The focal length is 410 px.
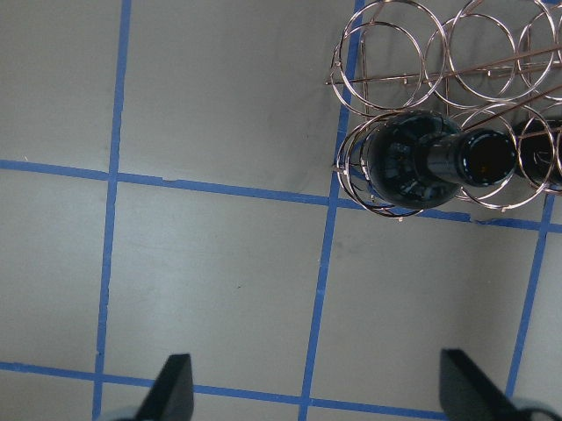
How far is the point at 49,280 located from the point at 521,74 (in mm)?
565

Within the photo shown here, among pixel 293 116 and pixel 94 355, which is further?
pixel 94 355

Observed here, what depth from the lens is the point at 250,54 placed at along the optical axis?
42.9 centimetres

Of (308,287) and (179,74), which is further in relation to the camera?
(308,287)

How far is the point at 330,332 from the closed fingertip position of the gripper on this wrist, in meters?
0.322

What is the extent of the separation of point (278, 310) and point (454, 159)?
1.031 feet

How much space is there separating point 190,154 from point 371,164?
227 mm

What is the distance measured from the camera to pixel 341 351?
0.471m

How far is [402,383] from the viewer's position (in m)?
0.475

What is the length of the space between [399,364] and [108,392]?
34.4 cm

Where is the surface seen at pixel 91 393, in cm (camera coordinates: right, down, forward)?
(-23.1, 22.1, 48.0)

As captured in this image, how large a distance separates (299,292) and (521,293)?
0.252 m

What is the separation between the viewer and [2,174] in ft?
1.468

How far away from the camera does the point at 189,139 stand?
44.1cm

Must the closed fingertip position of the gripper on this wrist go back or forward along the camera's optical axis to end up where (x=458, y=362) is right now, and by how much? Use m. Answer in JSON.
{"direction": "back", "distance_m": 0.027}

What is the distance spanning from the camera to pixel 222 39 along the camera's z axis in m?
0.428

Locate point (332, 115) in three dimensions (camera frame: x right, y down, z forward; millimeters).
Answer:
(50, -100, 437)

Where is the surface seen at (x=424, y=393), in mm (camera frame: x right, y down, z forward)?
(163, 219, 477)

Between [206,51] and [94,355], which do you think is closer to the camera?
[206,51]

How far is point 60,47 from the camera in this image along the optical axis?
16.93 inches

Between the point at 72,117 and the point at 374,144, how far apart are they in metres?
0.334

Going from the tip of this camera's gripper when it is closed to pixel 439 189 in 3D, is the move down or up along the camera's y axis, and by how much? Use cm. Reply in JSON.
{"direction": "up", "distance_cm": 7.2}

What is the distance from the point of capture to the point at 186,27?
1.399 ft

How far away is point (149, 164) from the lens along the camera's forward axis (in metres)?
0.445

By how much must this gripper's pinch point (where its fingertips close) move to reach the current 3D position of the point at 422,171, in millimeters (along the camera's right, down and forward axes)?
(74, -83, 92)
